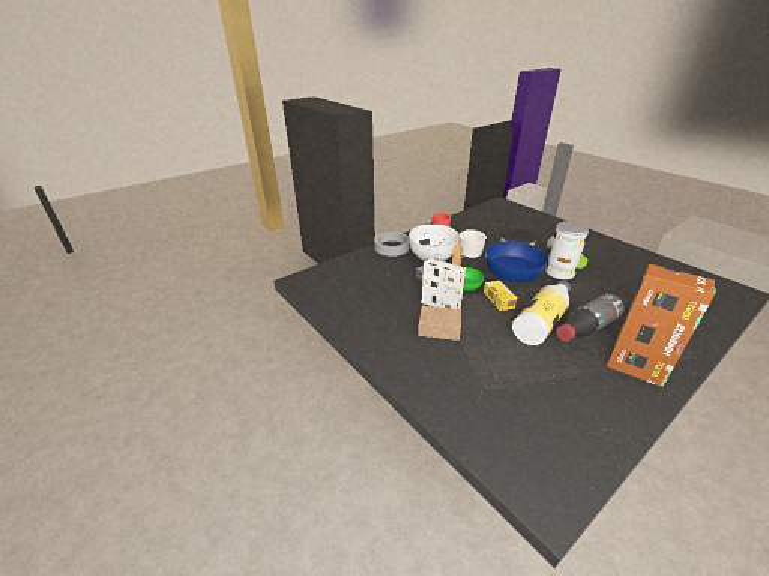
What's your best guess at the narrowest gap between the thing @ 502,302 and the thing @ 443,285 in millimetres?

75 millimeters

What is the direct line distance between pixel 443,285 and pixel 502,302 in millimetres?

128 millimeters

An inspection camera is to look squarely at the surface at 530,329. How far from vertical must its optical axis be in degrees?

90 deg

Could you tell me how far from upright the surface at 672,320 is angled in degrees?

0 deg

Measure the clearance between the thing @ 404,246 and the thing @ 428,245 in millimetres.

16 millimeters

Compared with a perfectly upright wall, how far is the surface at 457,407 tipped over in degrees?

90 deg

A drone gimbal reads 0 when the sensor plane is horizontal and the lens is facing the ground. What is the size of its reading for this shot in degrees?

56 deg

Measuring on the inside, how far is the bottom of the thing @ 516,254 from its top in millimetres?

36 millimeters

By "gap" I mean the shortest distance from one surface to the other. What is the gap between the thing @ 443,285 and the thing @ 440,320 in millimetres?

21 millimeters

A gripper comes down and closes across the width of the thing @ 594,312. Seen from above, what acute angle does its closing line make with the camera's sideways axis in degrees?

56 deg

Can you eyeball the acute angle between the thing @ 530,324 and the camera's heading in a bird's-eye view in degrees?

39 deg

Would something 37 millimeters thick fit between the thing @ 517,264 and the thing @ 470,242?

Nope

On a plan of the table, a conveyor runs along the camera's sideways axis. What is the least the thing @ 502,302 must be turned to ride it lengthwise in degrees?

73 deg

